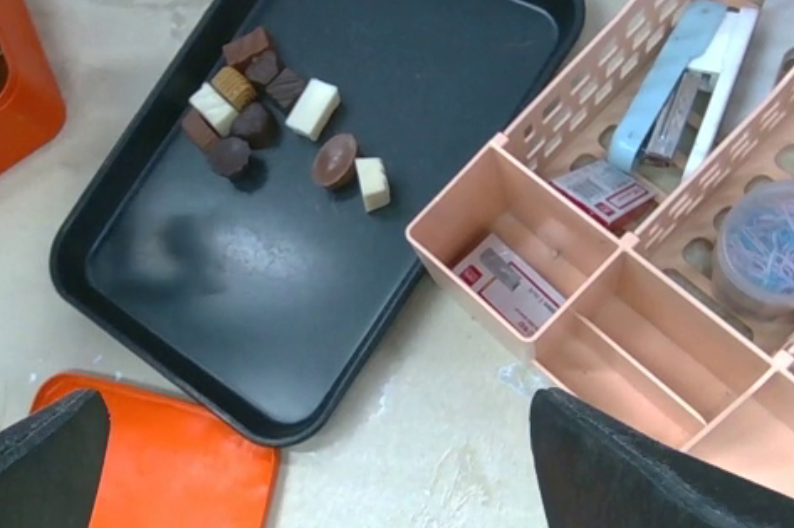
[request] Which way do you shift the gripper sideways to widen the gap between it and the black tray at (244,279)?
(1) left
(2) right
[reply] (2) right
[request] For the peach compartmented organiser at (684,383) to end up at the chocolate at (333,170), does it shift right or left?
(1) left
(2) right
[reply] (1) left
[request] For moving the black tray at (244,279) to the chocolate at (333,170), state the direction in the image: up or down.
(1) down
(2) up
[reply] (2) up
